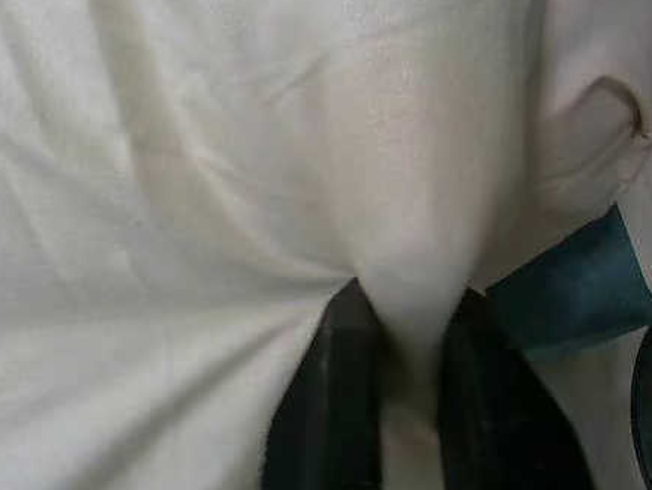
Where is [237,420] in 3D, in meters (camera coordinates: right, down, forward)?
(-0.015, 0.031, 0.108)

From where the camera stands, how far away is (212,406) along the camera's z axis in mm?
111

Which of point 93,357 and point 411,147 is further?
point 93,357

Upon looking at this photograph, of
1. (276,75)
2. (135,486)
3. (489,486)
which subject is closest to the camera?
(489,486)

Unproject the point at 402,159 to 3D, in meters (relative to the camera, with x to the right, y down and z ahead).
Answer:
(0.010, -0.011, 0.077)

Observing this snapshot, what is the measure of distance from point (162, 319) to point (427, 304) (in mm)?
58

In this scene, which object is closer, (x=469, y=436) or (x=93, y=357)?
(x=469, y=436)

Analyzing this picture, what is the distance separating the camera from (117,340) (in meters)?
0.12

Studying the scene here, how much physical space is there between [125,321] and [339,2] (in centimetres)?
7.1

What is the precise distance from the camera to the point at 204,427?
0.11 m

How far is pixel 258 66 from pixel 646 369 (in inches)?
19.81

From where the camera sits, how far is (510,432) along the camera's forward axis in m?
0.07

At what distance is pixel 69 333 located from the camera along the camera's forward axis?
116mm

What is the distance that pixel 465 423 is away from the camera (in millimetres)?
73

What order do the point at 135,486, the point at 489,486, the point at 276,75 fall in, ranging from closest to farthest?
the point at 489,486 < the point at 276,75 < the point at 135,486

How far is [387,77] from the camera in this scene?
0.08 m

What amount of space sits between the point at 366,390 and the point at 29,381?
73 mm

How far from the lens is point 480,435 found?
7.0 centimetres

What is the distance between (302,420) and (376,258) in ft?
0.07

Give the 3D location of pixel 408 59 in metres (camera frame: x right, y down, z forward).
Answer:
(0.010, -0.023, 0.075)

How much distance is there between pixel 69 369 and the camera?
0.380 ft

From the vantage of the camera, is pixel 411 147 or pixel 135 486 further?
pixel 135 486
